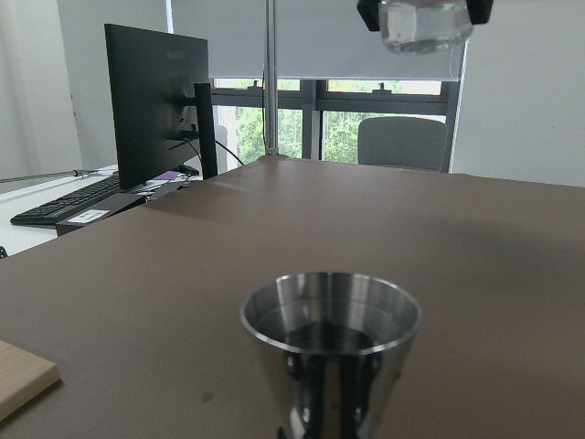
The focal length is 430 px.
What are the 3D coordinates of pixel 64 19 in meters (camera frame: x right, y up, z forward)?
(-1.088, 0.963, 2.015)

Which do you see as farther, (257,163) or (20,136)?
(20,136)

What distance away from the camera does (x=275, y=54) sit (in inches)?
49.61

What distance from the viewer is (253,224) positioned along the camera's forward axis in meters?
0.78

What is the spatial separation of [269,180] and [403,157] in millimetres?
1331

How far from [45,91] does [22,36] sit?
0.913 ft

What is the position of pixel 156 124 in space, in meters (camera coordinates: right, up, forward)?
(-0.311, 0.221, 0.971)

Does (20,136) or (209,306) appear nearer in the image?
(209,306)

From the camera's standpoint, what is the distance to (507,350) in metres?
0.44

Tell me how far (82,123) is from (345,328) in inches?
91.61

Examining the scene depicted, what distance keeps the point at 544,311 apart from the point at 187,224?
0.57 metres

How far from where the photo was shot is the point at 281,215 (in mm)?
834

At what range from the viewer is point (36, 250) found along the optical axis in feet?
2.19

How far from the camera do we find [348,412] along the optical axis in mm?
155

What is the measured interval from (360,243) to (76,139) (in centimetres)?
196.7

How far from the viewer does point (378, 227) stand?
0.77 m

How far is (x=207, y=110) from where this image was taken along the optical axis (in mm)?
1065

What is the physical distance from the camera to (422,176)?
3.725 ft

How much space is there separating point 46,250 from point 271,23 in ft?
2.94

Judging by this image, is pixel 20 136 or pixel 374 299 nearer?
pixel 374 299

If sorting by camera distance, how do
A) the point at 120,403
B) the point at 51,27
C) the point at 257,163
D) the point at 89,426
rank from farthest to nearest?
the point at 51,27, the point at 257,163, the point at 120,403, the point at 89,426

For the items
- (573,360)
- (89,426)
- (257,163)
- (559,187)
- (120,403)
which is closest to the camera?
(89,426)

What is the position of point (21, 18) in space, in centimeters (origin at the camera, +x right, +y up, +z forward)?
(-132.0, 98.8, 205.2)
